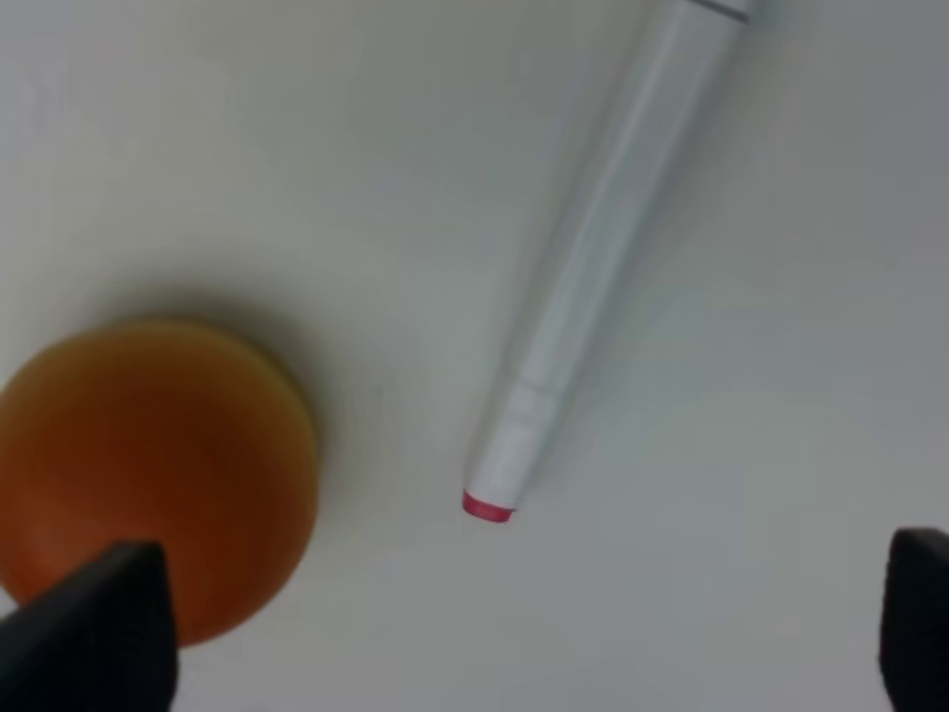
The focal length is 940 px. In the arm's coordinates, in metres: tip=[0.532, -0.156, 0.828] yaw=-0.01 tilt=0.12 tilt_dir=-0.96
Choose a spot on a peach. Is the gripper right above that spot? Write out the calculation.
Peach: at (150, 470)
Going straight down, the gripper lands at: (483, 259)
Error right in the image ≈ -0.065 m
Error up in the image ≈ -0.018 m
Image right, in the arm's axes = (cos(yaw), sin(yaw)) = (cos(-0.01), sin(-0.01)) = (1.000, -0.010)
Image up, in the arm's axes = (-sin(yaw), cos(yaw)) = (0.010, 1.000)
Move = error right * image right + error up * image up = -0.065 * (1.000, -0.010) + (-0.018) * (0.010, 1.000) = (-0.065, -0.017) m
Target = tip + move = (0.532, -0.156) + (-0.065, -0.017) = (0.467, -0.173) m
Length of the move = sqrt((-0.065)^2 + (-0.017)^2) = 0.067 m
Lined up (within 0.02 m)? 0.067 >= 0.02, so no
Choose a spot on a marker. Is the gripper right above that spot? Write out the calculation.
Marker: at (603, 261)
Going straight down, the gripper lands at: (483, 259)
Error right in the image ≈ 0.026 m
Error up in the image ≈ 0.002 m
Image right, in the arm's axes = (cos(yaw), sin(yaw)) = (cos(-0.01), sin(-0.01)) = (1.000, -0.010)
Image up, in the arm's axes = (-sin(yaw), cos(yaw)) = (0.010, 1.000)
Move = error right * image right + error up * image up = 0.026 * (1.000, -0.010) + 0.002 * (0.010, 1.000) = (0.026, 0.002) m
Target = tip + move = (0.532, -0.156) + (0.026, 0.002) = (0.558, -0.154) m
Length of the move = sqrt(0.026^2 + 0.002^2) = 0.026 m
Lined up (within 0.02 m)? 0.026 >= 0.02, so no
